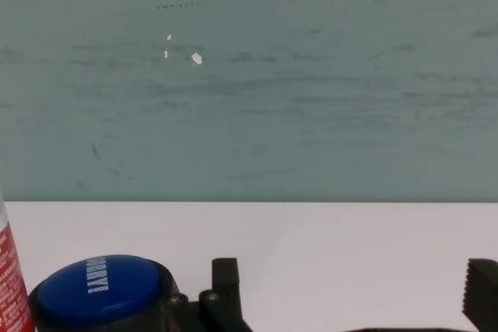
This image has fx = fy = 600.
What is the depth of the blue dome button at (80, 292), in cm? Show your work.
Real span ≈ 6.3 cm
Opposite edges: (37, 299), (159, 282)
Span in the image = √((159 - 37)² + (299 - 282)²) = 123 px
Distance from the camera = focal length · real span / span in the image = 600 · 6.3 / 123 = 30.7 cm
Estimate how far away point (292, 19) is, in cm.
45.8
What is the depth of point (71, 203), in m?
0.558
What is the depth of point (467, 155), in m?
0.457
